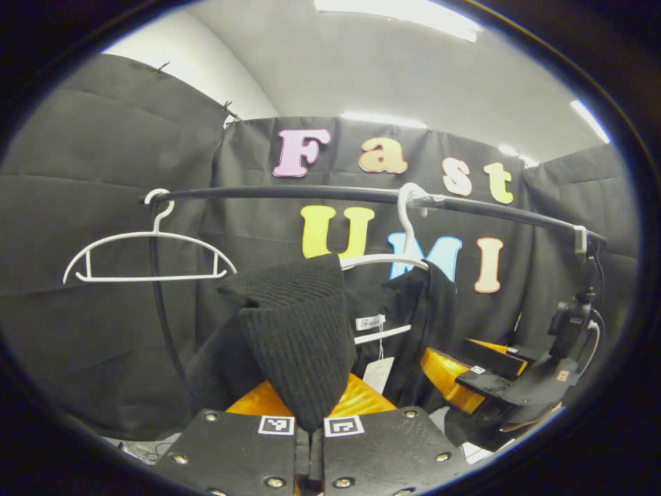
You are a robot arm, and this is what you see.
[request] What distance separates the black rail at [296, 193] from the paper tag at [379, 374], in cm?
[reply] around 31.3 centimetres
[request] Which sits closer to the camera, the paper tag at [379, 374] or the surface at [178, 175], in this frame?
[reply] the paper tag at [379, 374]
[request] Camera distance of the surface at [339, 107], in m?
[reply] around 2.523 metres
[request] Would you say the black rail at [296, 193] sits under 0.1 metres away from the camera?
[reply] no
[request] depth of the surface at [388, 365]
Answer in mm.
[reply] around 267 millimetres
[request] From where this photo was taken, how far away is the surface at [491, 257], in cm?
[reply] around 90.0 centimetres
